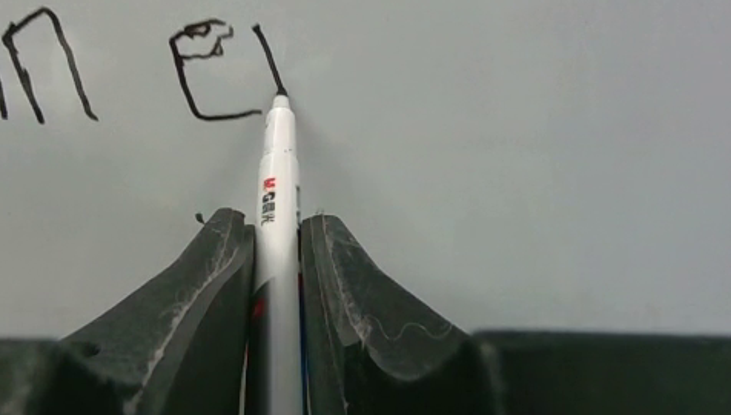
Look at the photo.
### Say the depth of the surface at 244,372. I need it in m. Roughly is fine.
0.11 m.

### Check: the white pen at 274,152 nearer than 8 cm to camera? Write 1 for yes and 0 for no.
0

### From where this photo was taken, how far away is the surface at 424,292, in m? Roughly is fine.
0.23 m.

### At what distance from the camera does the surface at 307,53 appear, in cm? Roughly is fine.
19 cm.

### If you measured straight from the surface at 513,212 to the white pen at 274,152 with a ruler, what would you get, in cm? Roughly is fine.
8 cm.

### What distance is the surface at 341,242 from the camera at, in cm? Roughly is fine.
12 cm.

